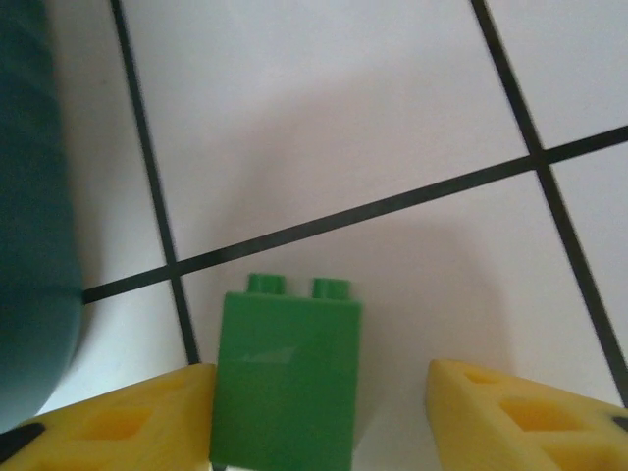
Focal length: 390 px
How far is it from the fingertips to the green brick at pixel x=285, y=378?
Close to 15 millimetres.
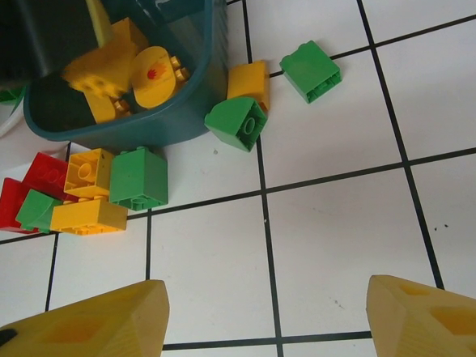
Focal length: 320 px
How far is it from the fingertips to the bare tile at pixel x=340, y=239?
Close to 127 millimetres.
